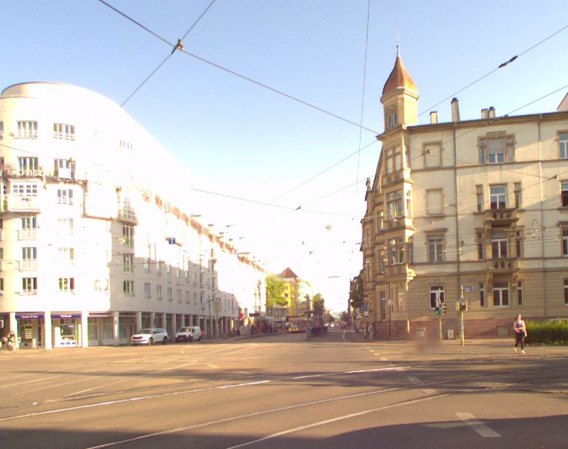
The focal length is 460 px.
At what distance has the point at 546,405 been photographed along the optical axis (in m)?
7.36

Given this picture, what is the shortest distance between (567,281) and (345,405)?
133 ft

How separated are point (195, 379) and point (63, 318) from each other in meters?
35.9

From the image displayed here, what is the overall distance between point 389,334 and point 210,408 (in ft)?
120

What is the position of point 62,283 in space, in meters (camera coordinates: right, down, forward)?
(-20.50, 5.64, 44.28)

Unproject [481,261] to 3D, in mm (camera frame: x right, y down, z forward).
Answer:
(16201, 3006, 36887)

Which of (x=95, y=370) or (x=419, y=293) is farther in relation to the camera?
(x=419, y=293)

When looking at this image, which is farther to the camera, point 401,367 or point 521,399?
point 401,367

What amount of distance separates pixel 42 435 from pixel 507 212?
123 feet

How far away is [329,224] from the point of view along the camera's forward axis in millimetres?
34962

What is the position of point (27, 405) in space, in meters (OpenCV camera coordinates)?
(-5.35, 3.74, 9.49)

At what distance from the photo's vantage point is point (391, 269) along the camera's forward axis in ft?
129

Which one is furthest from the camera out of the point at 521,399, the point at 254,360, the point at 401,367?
the point at 254,360

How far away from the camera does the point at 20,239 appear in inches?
1747

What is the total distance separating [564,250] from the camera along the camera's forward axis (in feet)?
117

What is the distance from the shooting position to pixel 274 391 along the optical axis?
32.2 ft

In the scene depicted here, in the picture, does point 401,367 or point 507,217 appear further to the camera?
point 507,217

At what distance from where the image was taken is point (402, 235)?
127ft

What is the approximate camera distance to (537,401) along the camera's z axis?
302 inches

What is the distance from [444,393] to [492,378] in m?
2.75

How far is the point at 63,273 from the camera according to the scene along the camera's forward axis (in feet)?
145

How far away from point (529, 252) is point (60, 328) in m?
43.9

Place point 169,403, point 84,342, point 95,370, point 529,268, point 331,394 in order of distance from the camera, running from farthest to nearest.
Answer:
point 84,342
point 529,268
point 95,370
point 331,394
point 169,403
